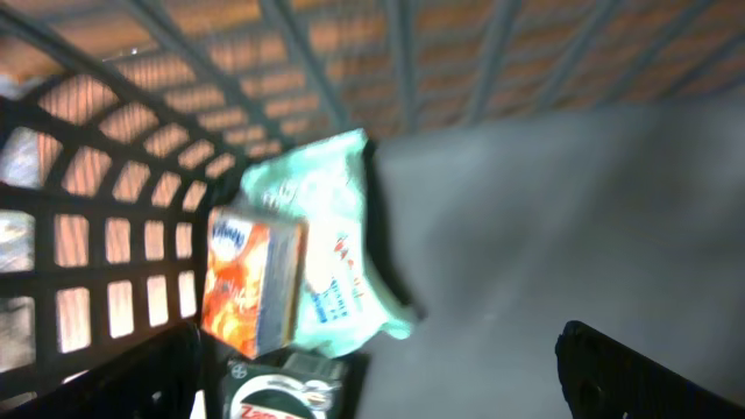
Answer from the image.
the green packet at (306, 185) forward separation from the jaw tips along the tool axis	13.0 centimetres
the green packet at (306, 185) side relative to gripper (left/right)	Left
